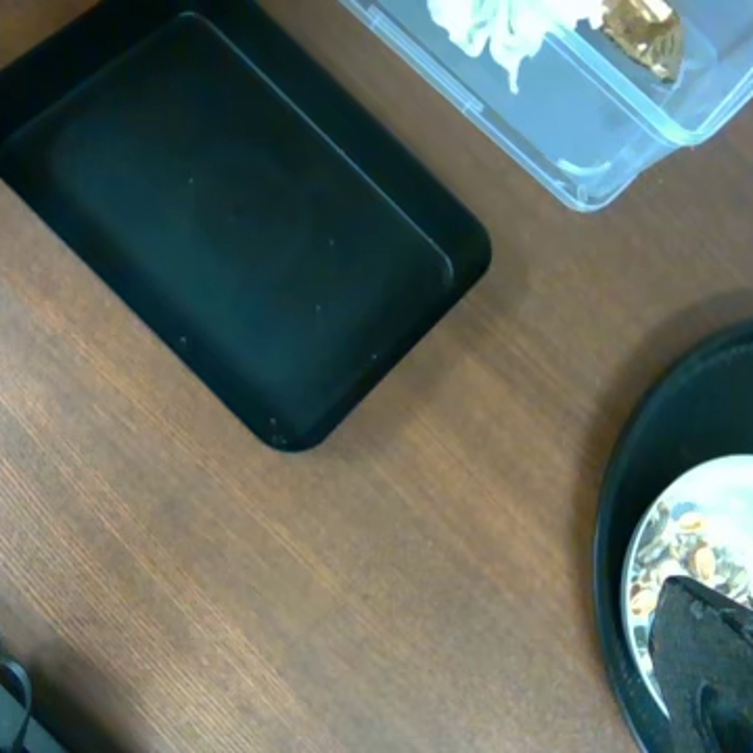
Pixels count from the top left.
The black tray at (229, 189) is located 15in from the end effector's fingertips.
